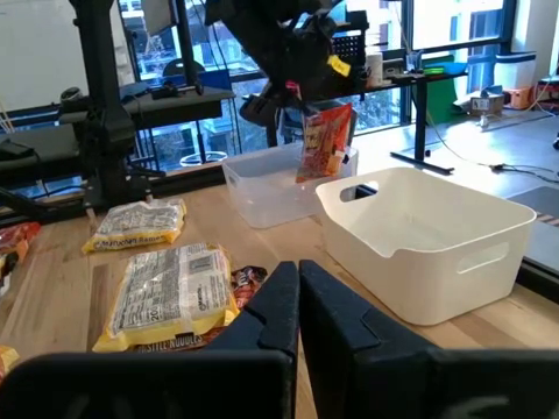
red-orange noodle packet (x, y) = (325, 142)
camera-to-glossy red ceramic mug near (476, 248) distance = No glossy red ceramic mug in this image.
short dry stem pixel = No short dry stem in view.
